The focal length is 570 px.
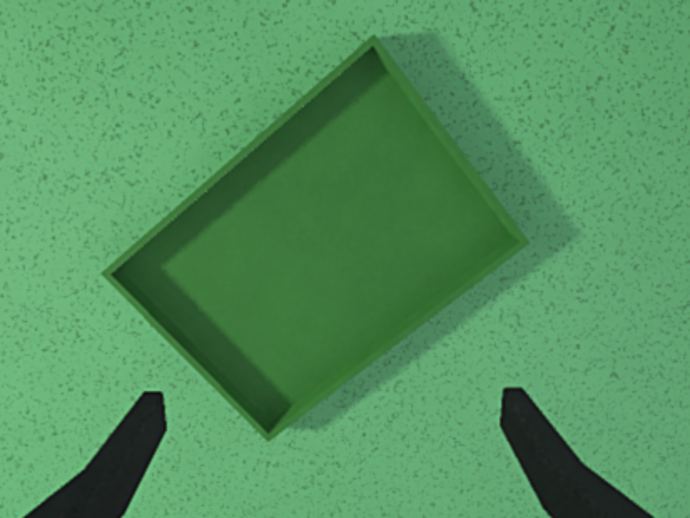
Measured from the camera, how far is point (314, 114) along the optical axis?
29.8 centimetres

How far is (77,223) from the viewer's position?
31.0 centimetres

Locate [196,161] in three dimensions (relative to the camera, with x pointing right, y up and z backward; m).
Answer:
(-0.080, 0.053, -0.304)

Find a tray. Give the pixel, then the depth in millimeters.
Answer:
(318, 244), 316 millimeters

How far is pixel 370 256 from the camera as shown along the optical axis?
0.319 metres

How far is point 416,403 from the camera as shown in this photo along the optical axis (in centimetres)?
34.7

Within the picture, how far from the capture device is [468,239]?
0.319m

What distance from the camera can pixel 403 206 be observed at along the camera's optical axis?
0.312 meters

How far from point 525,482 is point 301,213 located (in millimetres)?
226

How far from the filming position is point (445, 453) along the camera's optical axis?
1.171ft

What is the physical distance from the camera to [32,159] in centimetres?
30.0

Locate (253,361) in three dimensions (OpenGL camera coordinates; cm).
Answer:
(-5.4, -6.1, -33.2)

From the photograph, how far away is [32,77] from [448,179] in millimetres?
223
